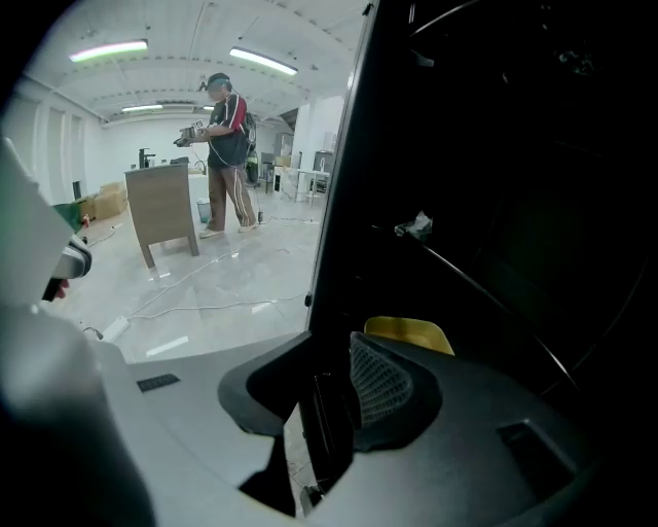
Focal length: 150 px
Please tell me the depth of pixel (287,279) as seen from the camera. Answer: In this image, the depth of pixel (287,279) is roughly 43.1 in.
Please tell me the depth of pixel (208,349) as seen from the camera. Answer: Measured from the camera, pixel (208,349) is 21.5 in away.
What's the z-distance of pixel (209,230) from the camera? Answer: Looking through the camera, pixel (209,230) is about 60.2 in away.
Work out whether pixel (195,322) or pixel (193,301) is the more distant one. Answer: Between pixel (193,301) and pixel (195,322), the one that lies farther from the camera is pixel (193,301).
What's the depth to pixel (312,301)? Answer: The z-distance from the camera to pixel (312,301) is 7.8 in.
I need the actual distance from pixel (195,322) to pixel (287,279), not the on-screen one. Answer: The segment joining pixel (195,322) and pixel (287,279) has a length of 25.1 in.
